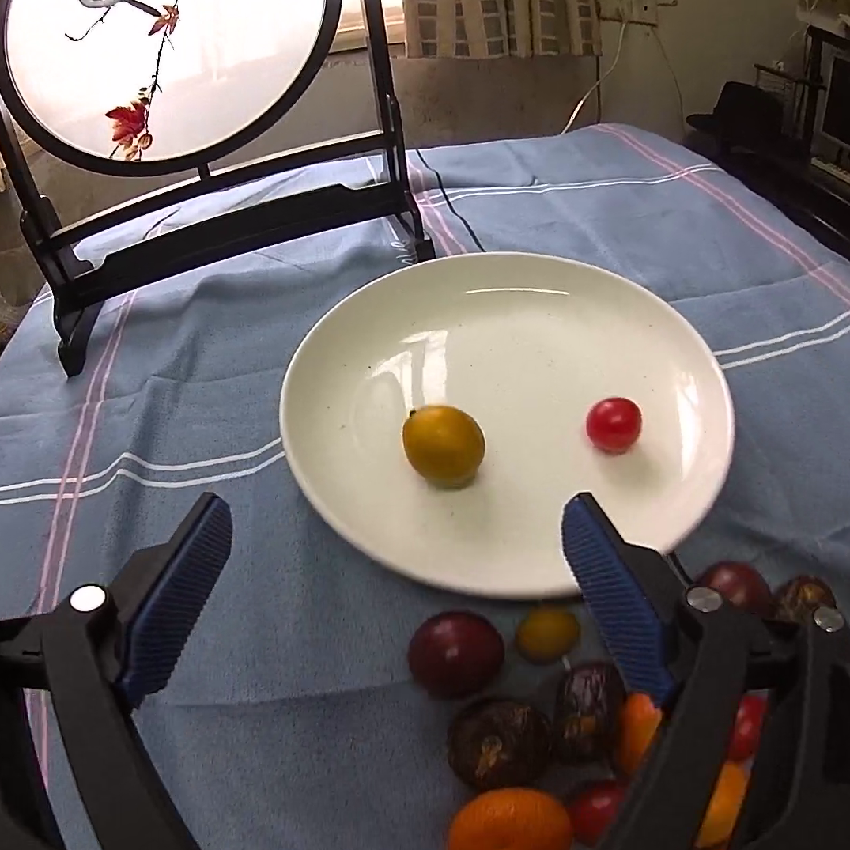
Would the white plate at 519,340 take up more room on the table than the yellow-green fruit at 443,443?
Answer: yes
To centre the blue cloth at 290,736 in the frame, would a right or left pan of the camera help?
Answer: left
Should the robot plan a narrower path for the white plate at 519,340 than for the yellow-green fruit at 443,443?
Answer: no
